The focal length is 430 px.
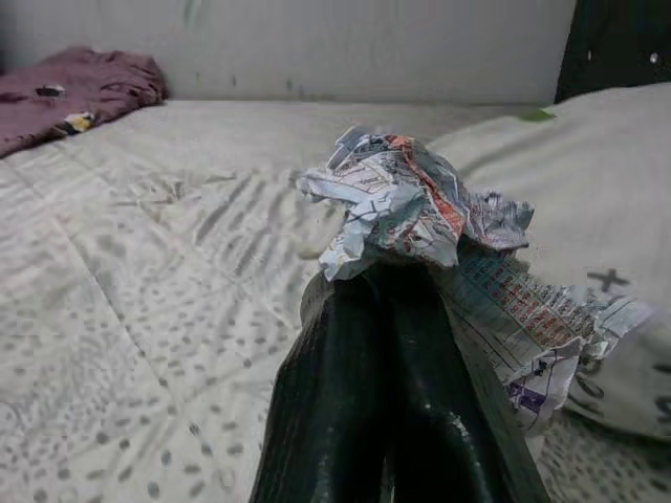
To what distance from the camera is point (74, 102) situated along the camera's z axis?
3.553 feet

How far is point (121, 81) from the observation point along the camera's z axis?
120.7 cm

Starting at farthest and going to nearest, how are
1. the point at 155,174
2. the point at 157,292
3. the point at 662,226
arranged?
the point at 155,174, the point at 157,292, the point at 662,226

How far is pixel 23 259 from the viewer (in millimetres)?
434

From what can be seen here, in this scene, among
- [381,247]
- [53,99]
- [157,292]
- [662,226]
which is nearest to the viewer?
[381,247]

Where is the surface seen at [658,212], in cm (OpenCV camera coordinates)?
(15.8, -1.9, 20.6)

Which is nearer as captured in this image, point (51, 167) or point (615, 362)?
point (615, 362)

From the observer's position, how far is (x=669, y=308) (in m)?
0.185

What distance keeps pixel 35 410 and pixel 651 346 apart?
13.30 inches

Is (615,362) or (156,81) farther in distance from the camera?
(156,81)

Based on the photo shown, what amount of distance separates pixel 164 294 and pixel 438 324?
350mm

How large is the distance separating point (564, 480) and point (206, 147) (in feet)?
2.568

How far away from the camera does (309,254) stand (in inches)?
17.37

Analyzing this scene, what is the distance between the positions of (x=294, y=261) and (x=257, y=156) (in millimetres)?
398

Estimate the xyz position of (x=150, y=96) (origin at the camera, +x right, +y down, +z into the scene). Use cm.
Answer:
(-54.1, -44.8, 123.3)

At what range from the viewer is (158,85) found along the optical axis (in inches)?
51.84

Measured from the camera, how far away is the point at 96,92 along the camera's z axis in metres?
1.162

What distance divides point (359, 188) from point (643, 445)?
0.827ft

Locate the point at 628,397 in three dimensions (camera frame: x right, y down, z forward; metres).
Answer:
(0.142, 0.072, 0.205)

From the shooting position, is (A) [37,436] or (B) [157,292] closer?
(A) [37,436]

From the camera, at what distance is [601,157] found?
0.244 metres

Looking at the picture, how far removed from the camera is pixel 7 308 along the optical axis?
357mm

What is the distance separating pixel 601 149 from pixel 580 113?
63 millimetres
